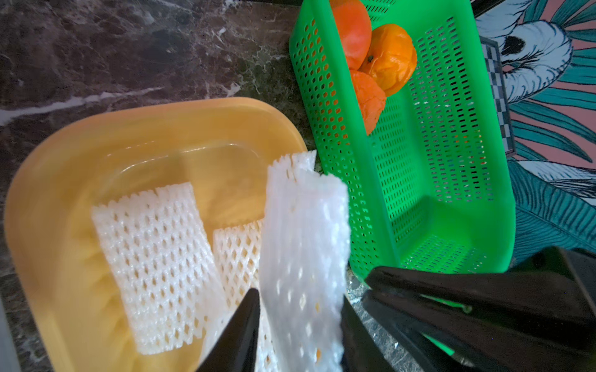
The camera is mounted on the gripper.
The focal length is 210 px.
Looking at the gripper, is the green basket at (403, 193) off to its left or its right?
right

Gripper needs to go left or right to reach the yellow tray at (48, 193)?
left

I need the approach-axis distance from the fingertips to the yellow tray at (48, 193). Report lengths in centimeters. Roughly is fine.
~3 centimeters

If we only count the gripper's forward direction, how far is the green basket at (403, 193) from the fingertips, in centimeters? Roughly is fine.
~22 centimeters

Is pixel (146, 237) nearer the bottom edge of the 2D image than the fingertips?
no

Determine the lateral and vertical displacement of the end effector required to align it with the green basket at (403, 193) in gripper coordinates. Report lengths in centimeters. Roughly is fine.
17 centimeters right, 7 centimeters down

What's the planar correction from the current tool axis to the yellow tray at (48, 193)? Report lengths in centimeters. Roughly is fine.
12 centimeters left, 4 centimeters up

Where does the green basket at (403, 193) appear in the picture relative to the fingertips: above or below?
above

